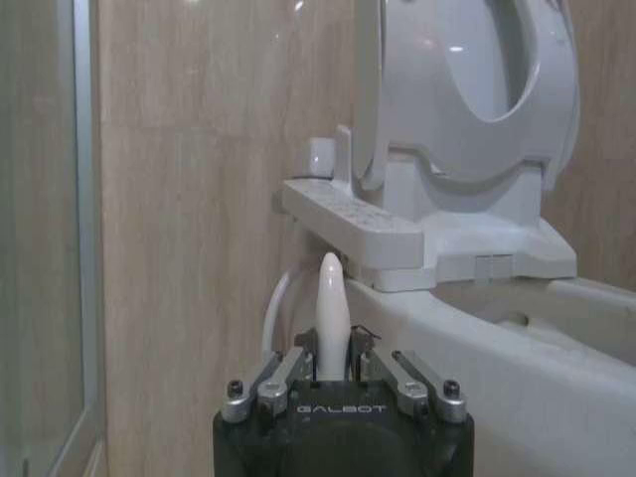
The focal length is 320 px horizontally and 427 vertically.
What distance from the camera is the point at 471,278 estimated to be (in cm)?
47.9

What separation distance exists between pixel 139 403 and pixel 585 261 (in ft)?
3.584

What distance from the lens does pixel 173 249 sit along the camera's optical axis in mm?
692

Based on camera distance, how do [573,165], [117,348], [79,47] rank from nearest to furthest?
[79,47], [117,348], [573,165]

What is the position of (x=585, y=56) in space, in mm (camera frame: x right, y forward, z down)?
(661, 799, -348)

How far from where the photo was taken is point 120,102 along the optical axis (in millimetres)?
640

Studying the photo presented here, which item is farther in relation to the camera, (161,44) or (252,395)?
(161,44)

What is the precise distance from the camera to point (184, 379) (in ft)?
2.377

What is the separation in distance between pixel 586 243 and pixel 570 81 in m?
0.422

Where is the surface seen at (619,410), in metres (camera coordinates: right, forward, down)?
(0.202, 0.216, 0.086)

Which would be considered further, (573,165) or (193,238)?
(573,165)

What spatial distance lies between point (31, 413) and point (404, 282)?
2.213 ft

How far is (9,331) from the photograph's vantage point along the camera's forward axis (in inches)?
20.20

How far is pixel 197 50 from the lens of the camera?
2.244 feet

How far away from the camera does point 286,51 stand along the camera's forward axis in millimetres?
748

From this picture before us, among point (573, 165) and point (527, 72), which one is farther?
point (573, 165)

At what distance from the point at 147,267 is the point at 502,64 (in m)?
0.750

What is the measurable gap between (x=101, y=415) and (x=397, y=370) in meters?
0.746

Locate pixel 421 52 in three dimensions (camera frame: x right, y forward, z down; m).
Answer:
(0.139, 0.444, -0.197)

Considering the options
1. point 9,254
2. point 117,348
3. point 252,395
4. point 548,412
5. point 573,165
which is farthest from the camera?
point 573,165

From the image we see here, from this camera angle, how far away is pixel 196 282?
0.713 m

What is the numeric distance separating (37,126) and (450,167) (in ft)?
2.328

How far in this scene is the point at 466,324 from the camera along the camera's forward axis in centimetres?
31.6
